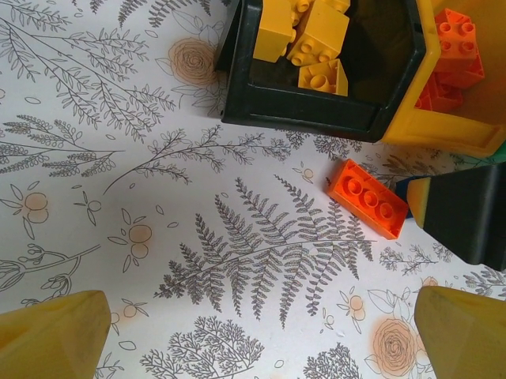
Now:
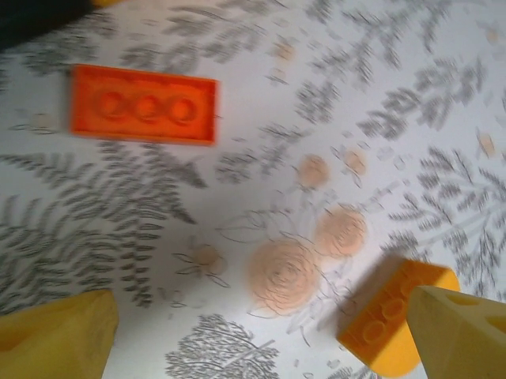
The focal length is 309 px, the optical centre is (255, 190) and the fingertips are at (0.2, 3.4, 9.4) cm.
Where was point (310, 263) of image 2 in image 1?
[411, 349]
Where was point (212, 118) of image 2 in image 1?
[399, 223]
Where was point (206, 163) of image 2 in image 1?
[377, 247]
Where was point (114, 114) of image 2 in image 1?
[353, 192]
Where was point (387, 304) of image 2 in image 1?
out of view
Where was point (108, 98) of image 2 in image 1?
[354, 182]
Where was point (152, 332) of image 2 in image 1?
[308, 335]
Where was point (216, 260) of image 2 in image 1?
[360, 310]
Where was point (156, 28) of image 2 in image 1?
[379, 160]
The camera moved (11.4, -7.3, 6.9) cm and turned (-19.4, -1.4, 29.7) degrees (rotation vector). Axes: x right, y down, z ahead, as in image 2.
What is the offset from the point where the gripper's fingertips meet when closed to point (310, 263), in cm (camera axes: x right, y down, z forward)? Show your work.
Match in image 1: (411, 349)
Lens distortion: small
With the camera's turn undone = (411, 349) rotated by (19.4, 1.4, -29.7) degrees = (440, 147)
Parallax in x = 440 - 310 = 130 px
Pixels from centre = 440 - 255 = 185 px
Depth = (focal length * move right - pixels from centre * move ahead) / parallax = (309 * 11.4 - 185 * 6.9) / 130 = (3522.6 - 1276.5) / 130 = 2246.1 / 130 = 17.3 cm
Right of the camera = (x - centre x) * depth / focal length = (310 - 255) * 17.3 / 309 = 3.1 cm
Down from the camera = (y - centre y) * depth / focal length = (263 - 190) * 17.3 / 309 = 4.1 cm
From the fingertips = (right, down, depth) - fingertips = (3.1, 4.1, 17.3) - (0.2, 3.4, 9.4) = (2.9, 0.7, 7.9) cm
Would the fingertips close on that exact spot? no
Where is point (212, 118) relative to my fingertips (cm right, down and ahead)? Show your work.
Match in image 1: (399, 223)
Lens distortion: small
With the camera's turn undone = (399, 223) rotated by (19.4, 1.4, -29.7) degrees = (387, 36)
Parallax in x = 387 - 212 = 175 px
Pixels from centre = 387 - 255 = 132 px
Depth = (focal length * move right - pixels from centre * move ahead) / parallax = (309 * 11.4 - 132 * 6.9) / 175 = (3522.6 - 910.8) / 175 = 2611.8 / 175 = 14.9 cm
Right of the camera = (x - centre x) * depth / focal length = (212 - 255) * 14.9 / 309 = -2.1 cm
Down from the camera = (y - centre y) * depth / focal length = (118 - 190) * 14.9 / 309 = -3.5 cm
From the fingertips = (right, down, depth) - fingertips = (-2.1, -3.5, 14.9) - (0.2, 3.4, 9.4) = (-2.3, -6.9, 5.5) cm
Would the fingertips close on that exact spot? no
